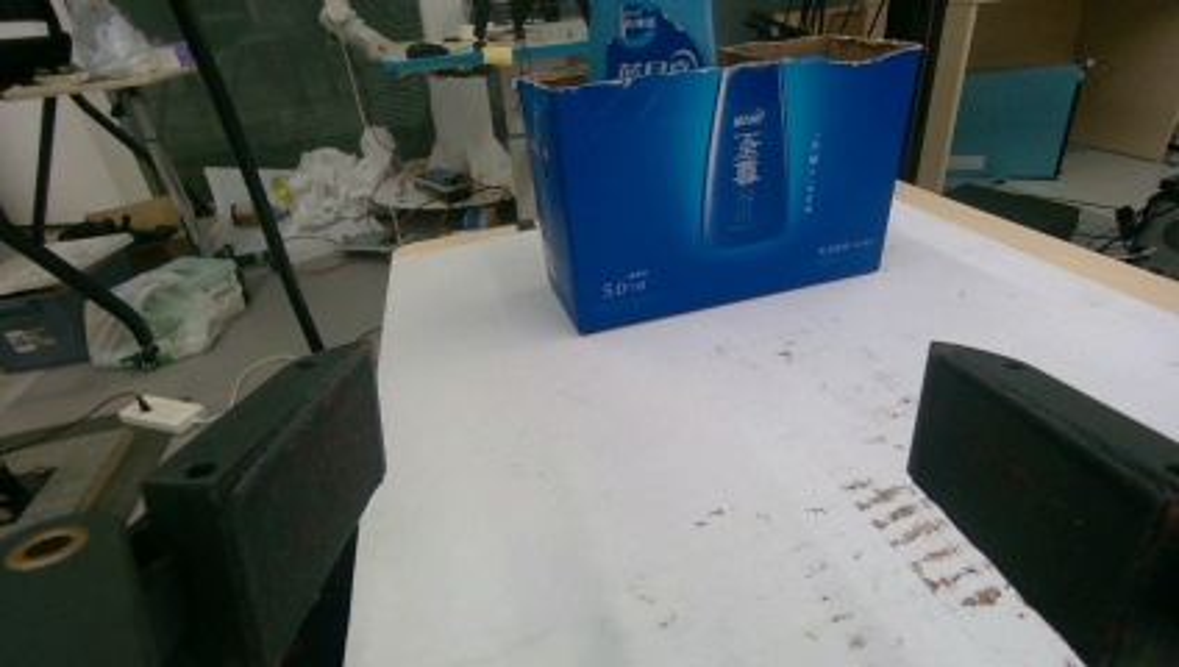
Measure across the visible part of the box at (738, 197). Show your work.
Real size ≈ 16.6 cm
Edges: (718, 66), (755, 297)
Apparent size = √((755 - 718)² + (297 - 66)²) = 234 px
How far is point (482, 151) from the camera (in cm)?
275.7
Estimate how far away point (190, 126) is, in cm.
293.3
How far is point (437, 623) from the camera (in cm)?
24.0
